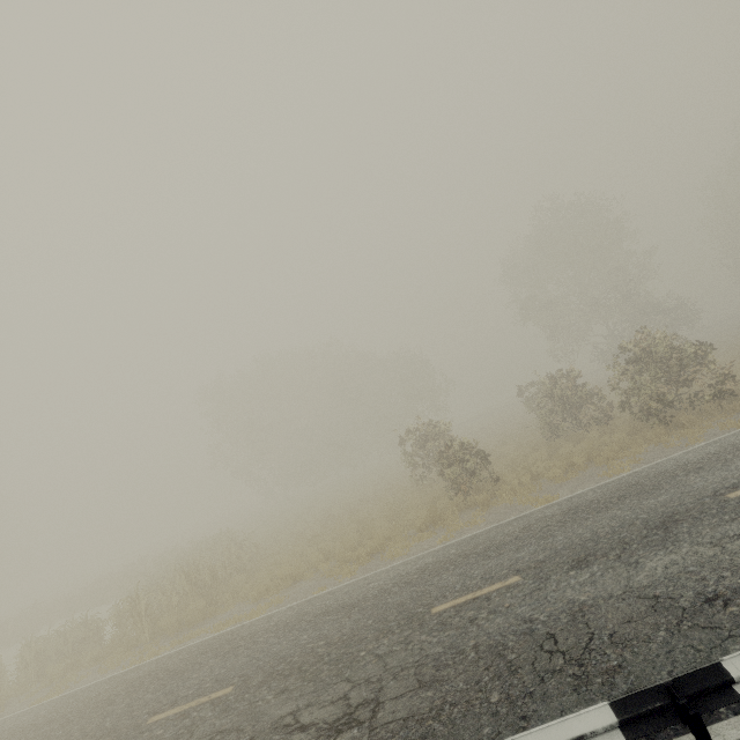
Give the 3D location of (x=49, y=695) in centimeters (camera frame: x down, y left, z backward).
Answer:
(975, 961, -1108)

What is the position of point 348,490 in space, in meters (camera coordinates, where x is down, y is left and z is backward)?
(10.30, 1.82, -31.53)

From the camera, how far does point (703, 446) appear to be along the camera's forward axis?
9.95m

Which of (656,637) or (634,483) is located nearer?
(656,637)

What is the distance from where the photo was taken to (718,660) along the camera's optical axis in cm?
308

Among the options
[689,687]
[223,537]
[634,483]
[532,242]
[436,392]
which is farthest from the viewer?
[436,392]

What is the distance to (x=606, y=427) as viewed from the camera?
1552 centimetres

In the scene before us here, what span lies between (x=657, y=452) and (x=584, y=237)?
27.5 metres

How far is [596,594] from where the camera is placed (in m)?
5.59

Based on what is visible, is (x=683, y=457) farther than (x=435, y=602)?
Yes

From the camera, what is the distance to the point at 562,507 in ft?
31.6

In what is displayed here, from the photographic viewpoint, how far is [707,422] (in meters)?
11.8

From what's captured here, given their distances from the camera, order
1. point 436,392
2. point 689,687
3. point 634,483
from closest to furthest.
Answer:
point 689,687 → point 634,483 → point 436,392

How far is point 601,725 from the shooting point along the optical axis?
10.1ft

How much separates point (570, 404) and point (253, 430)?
29.7 m

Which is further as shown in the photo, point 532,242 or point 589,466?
point 532,242

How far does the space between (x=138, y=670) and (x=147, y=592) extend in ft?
20.2

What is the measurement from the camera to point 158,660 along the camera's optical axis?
10312 mm
